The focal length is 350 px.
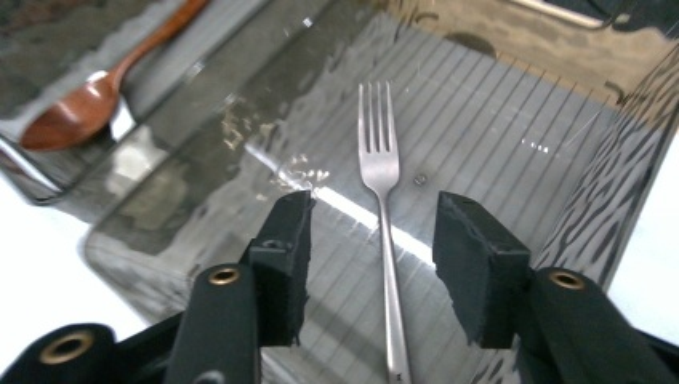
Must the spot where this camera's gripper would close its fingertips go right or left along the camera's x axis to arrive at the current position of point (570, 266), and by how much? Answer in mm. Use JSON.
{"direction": "right", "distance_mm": 82}

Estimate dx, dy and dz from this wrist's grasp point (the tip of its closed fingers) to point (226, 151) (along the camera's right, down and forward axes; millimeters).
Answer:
(-61, -26, 50)

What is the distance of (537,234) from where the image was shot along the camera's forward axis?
18.6 centimetres

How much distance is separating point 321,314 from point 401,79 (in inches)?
6.31

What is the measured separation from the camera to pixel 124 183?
0.156m

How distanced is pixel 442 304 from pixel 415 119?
0.374 feet

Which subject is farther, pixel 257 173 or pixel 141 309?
pixel 257 173

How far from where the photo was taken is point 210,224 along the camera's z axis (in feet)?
0.610

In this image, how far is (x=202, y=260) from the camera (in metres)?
0.198

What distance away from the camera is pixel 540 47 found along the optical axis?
0.223 m

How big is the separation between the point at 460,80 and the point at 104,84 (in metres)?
0.245

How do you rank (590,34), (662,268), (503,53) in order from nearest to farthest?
(662,268) → (590,34) → (503,53)

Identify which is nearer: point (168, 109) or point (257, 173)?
point (168, 109)

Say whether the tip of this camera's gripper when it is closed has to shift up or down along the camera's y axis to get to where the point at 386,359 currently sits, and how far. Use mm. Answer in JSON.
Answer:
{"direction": "down", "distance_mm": 74}

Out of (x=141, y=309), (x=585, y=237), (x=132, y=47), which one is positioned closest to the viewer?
(x=141, y=309)

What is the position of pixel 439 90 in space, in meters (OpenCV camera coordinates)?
(0.067, -0.068, 0.231)

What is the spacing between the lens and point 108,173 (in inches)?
5.76

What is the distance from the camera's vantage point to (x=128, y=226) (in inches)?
5.38

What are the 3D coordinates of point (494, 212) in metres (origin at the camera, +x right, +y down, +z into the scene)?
(0.086, 0.011, 0.193)

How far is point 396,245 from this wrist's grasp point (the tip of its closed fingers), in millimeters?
85

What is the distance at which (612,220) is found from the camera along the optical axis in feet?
0.405

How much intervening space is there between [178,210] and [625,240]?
0.563ft

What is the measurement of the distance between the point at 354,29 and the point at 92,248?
6.62 inches

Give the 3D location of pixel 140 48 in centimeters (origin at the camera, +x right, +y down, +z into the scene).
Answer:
(-14.8, -10.7, 25.8)

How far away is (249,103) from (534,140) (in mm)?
167

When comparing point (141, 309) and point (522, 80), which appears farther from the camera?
point (522, 80)

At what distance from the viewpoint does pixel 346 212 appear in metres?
0.201
